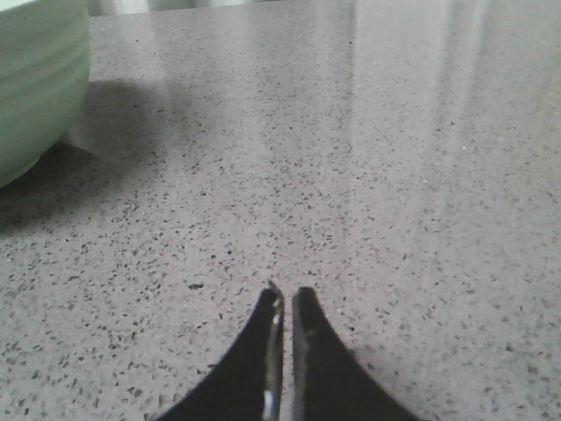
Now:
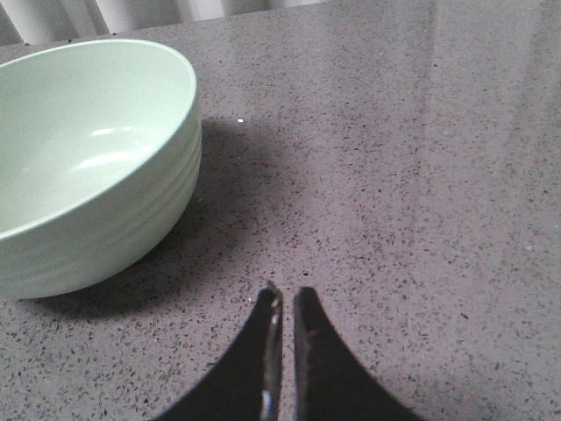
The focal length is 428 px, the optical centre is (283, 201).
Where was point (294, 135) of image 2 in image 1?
[206, 90]
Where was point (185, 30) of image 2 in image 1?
[105, 20]
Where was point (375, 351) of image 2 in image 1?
[274, 252]
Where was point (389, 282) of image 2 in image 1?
[294, 196]
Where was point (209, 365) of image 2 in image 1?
[72, 277]
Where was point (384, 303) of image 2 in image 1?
[287, 213]
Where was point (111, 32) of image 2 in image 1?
hidden
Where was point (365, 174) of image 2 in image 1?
[276, 116]
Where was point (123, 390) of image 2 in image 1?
out of view
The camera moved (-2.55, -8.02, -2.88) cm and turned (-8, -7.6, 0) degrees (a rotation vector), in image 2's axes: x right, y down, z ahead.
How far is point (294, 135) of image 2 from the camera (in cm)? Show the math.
Same point in image 1: (206, 90)
Lens distortion: small
Corrected for the turn = (206, 90) rotated by (8, 7.6, 0) degrees = (261, 26)
Shift in y = 26 - 135 = -109 px
Pixels from centre = 26 - 201 = -175 px
Depth = (focal length · move down - pixels from centre · move ahead) / shift = (428 · (-8.02) - (-175) · (-2.88)) / (-109) = (-3432.56 - 504) / (-109) = -3936.56 / (-109) = 36.1 cm
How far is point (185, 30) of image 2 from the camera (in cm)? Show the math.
Same point in image 1: (105, 20)
Lens distortion: small
Corrected for the turn = (105, 20) rotated by (8, 7.6, 0) degrees = (159, -45)
Shift in y = -45 - 30 = -75 px
Pixels from centre = -45 - 201 = -246 px
Depth = (focal length · move down - pixels from centre · move ahead) / shift = (428 · (-8.02) - (-246) · (-2.88)) / (-75) = (-3432.56 - 708.48) / (-75) = -4141.04 / (-75) = 55.2 cm
